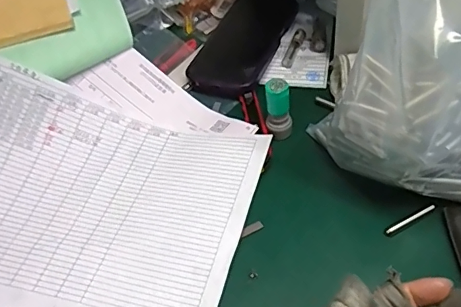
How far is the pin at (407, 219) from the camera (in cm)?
38.9
